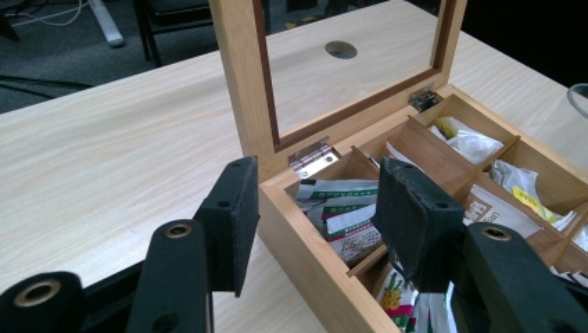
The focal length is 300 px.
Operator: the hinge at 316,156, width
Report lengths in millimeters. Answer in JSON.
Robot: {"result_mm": 19}
